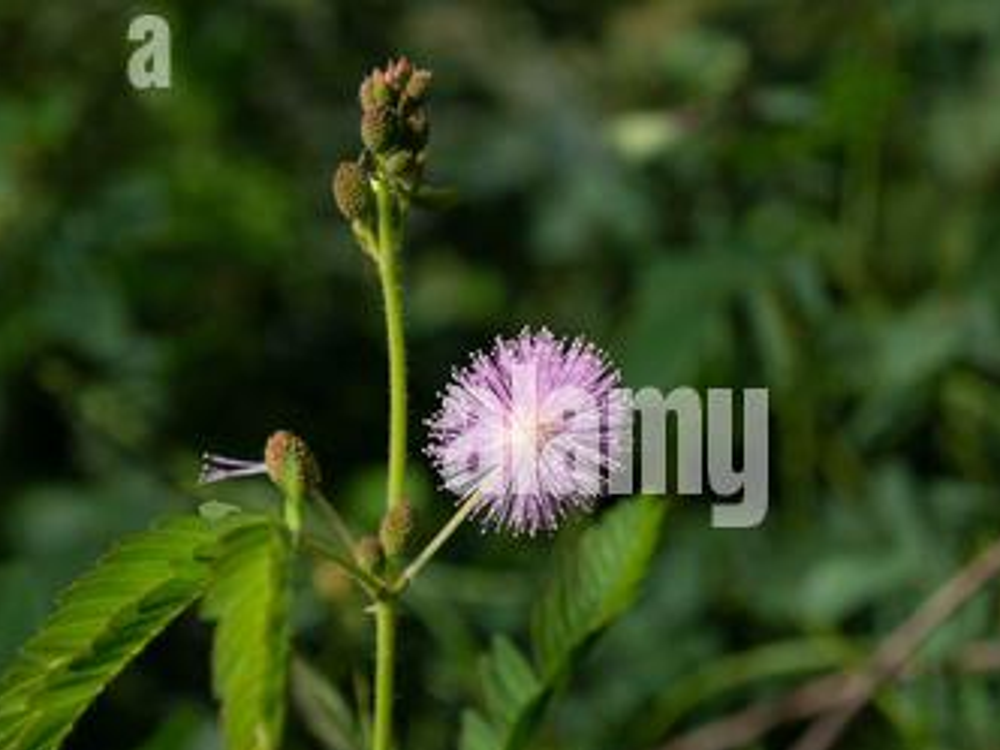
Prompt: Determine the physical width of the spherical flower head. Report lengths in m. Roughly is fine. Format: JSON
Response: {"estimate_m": 0.02}

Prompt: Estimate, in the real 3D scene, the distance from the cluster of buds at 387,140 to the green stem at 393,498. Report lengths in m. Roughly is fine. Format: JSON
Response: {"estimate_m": 0.03}

